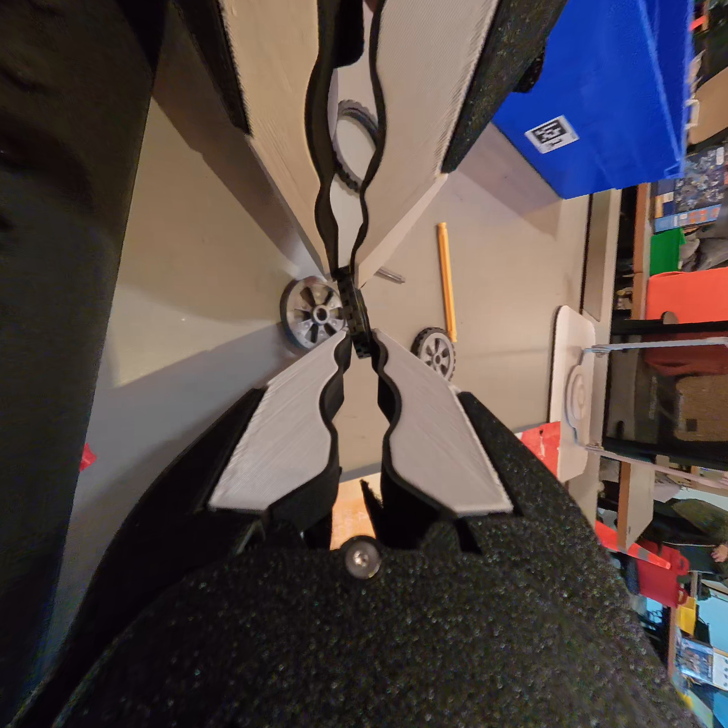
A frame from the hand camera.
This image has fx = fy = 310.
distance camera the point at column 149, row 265 11.3 centimeters.
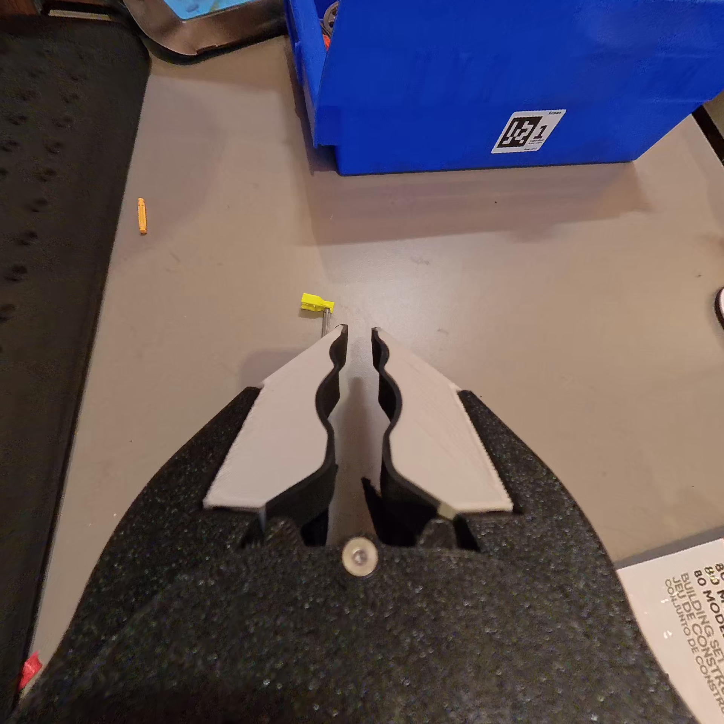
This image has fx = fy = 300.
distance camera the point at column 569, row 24 15.4 centimeters.
